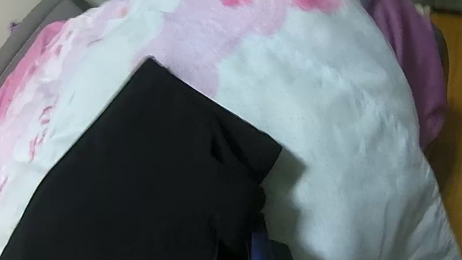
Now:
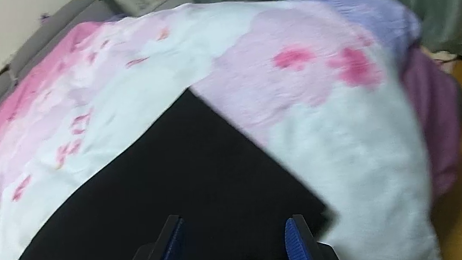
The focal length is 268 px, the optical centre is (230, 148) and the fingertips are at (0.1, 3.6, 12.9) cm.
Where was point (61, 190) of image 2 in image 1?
[31, 180]
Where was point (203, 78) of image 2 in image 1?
[156, 36]
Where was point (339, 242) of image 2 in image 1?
[315, 180]
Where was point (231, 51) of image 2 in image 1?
[181, 4]
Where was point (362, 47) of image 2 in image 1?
out of view
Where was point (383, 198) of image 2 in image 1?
[362, 122]
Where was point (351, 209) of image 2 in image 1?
[325, 136]
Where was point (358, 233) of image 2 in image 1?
[337, 164]
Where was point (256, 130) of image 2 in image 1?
[206, 70]
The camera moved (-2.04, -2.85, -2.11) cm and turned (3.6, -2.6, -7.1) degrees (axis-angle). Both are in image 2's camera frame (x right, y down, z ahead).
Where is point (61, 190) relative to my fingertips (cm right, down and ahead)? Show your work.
Same point in image 1: (31, 180)
Lens distortion: too large to triangulate
Depth by eye ≈ 28.9 cm
Right of the camera ≈ -21.6 cm
Down from the camera ≈ 5.3 cm
Offset = (right, down, depth) - fingertips = (-21.6, 5.3, 28.9) - (0.1, 3.6, 12.9) = (-21.7, 1.7, 16.0) cm
Between the fingers? no
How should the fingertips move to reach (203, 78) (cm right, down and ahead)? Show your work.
Same point in image 1: (156, 36)
Lens distortion: too large to triangulate
Depth by eye ≈ 25.3 cm
Right of the camera ≈ -2.6 cm
Down from the camera ≈ -6.8 cm
Offset = (right, down, depth) - fingertips = (-2.6, -6.8, 25.3) - (0.1, 3.6, 12.9) = (-2.7, -10.4, 12.4) cm
Between the fingers? no
